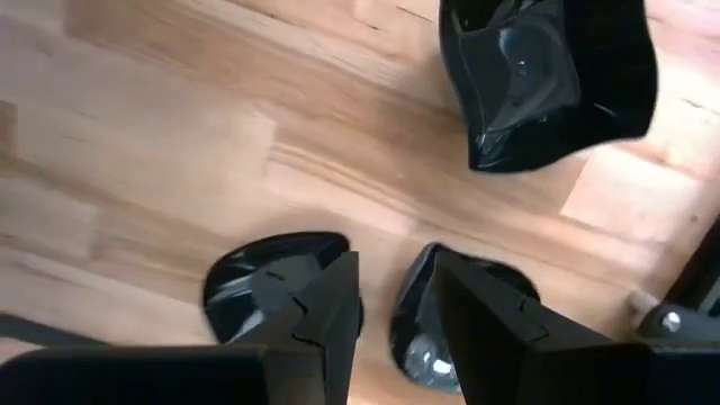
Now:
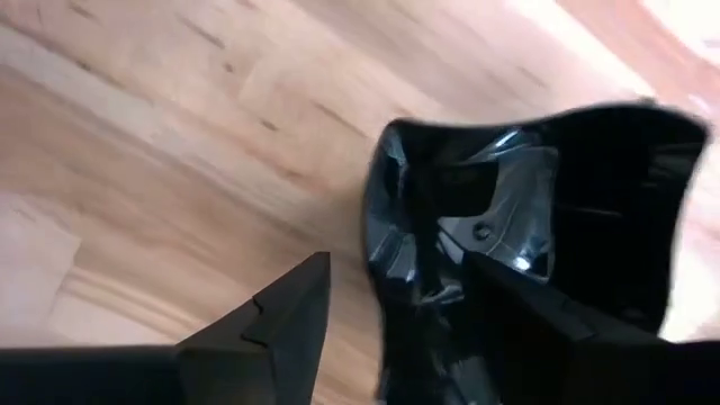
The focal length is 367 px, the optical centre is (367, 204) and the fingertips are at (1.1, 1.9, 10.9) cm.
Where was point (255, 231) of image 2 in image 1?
[375, 99]
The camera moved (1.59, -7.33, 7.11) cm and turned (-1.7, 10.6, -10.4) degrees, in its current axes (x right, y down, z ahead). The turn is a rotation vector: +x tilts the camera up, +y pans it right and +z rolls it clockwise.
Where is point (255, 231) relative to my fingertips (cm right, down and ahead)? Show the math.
Match in image 1: (375, 99)
Lens distortion: small
Corrected for the turn = (375, 99) rotated by (1.7, -10.6, 10.4) degrees = (327, 83)
Shift in y = 83 − 231 = -148 px
Pixels from centre = 83 − 204 = -121 px
Depth = (focal length × move down − pixels from centre × move ahead) ÷ shift = (367 × (-7.33) − (-121) × 7.11) ÷ (-148) = (-2690.11 − (-860.31)) ÷ (-148) = -1829.8 ÷ (-148) = 12.4 cm
Right of the camera = (x − centre x) × depth ÷ focal length = (255 − 367) × 12.4 ÷ 367 = -3.8 cm
Down from the camera = (y − centre y) × depth ÷ focal length = (231 − 204) × 12.4 ÷ 367 = 0.9 cm
From the fingertips = (right, down, depth) − fingertips = (-3.8, 0.9, 12.4) − (1.1, 1.9, 10.9) = (-4.9, -1.0, 1.5) cm
Would the fingertips close on that exact spot? no
